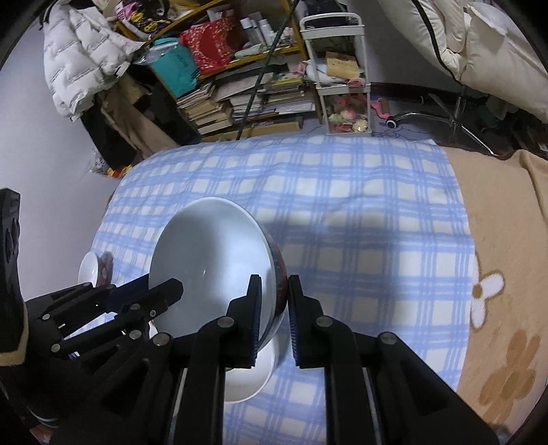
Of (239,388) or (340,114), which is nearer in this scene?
(239,388)

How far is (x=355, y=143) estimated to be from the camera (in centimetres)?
32.3

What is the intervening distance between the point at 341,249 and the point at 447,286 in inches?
5.74

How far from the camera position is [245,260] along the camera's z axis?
0.524 feet

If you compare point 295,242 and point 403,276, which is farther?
point 295,242

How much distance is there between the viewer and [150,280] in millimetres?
140

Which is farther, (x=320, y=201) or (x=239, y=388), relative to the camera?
(x=320, y=201)

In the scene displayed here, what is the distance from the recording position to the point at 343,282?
0.233 meters

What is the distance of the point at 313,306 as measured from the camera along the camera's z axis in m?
0.096

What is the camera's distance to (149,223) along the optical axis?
391mm

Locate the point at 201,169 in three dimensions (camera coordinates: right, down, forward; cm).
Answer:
(-14.5, -11.7, 39.9)

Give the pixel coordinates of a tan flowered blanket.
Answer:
(506, 274)

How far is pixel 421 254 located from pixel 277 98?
95.0 cm

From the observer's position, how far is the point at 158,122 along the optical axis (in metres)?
0.955

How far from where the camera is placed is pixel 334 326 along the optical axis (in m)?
0.076

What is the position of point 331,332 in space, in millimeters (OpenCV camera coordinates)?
(22, 41, 73)

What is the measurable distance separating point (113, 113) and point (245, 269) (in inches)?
45.70

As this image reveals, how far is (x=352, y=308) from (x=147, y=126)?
1.217 meters
